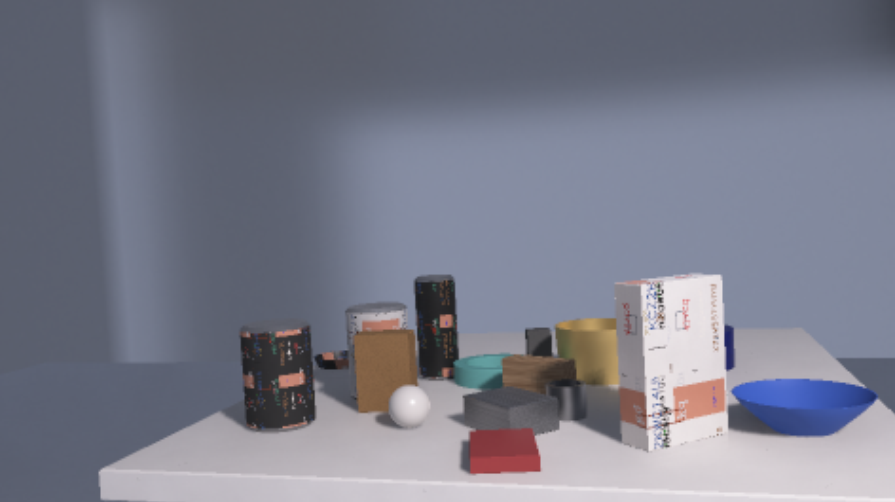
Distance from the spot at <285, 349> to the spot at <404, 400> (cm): 13.5cm
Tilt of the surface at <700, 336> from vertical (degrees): 0 deg
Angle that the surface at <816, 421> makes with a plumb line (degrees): 46 deg
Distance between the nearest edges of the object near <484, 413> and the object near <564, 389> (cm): 2.0cm
